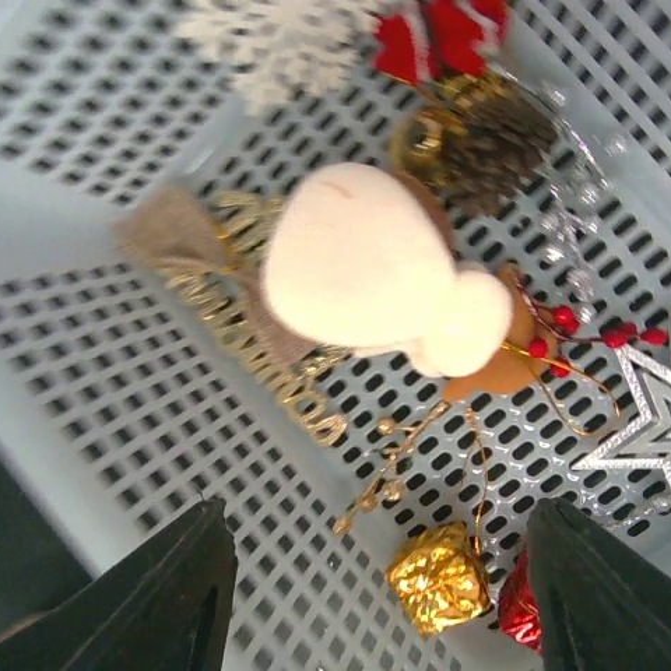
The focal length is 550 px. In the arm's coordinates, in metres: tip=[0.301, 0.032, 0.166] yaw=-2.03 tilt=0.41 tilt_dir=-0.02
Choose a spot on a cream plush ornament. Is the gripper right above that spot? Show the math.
Cream plush ornament: at (364, 278)
Spot straight below the gripper: (442, 384)
Error right in the image ≈ -0.030 m
Error up in the image ≈ 0.047 m
Image right, in the arm's axes = (cos(yaw), sin(yaw)) = (cos(-2.03), sin(-2.03)) = (-0.443, -0.896)
Image up, in the arm's axes = (-sin(yaw), cos(yaw)) = (0.896, -0.443)
Move = error right × image right + error up × image up = -0.030 × (-0.443, -0.896) + 0.047 × (0.896, -0.443) = (0.055, 0.006) m
Goal = tip + move = (0.301, 0.032) + (0.055, 0.006) = (0.356, 0.038) m
Length of the move = √(0.055² + 0.006²) = 0.055 m
Lined up (within 0.02 m)? 0.055 ≥ 0.02, so no
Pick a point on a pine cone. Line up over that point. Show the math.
Pine cone: at (491, 161)
Spot straight below the gripper: (442, 384)
Error right in the image ≈ 0.021 m
Error up in the image ≈ 0.092 m
Image right, in the arm's axes = (cos(yaw), sin(yaw)) = (cos(-2.03), sin(-2.03)) = (-0.443, -0.896)
Image up, in the arm's axes = (-sin(yaw), cos(yaw)) = (0.896, -0.443)
Move = error right × image right + error up × image up = 0.021 × (-0.443, -0.896) + 0.092 × (0.896, -0.443) = (0.073, -0.060) m
Goal = tip + move = (0.301, 0.032) + (0.073, -0.060) = (0.374, -0.028) m
Length of the move = √(0.073² + (-0.060)²) = 0.094 m
Lined up to begin with (within 0.02 m)? 0.094 ≥ 0.02, so no
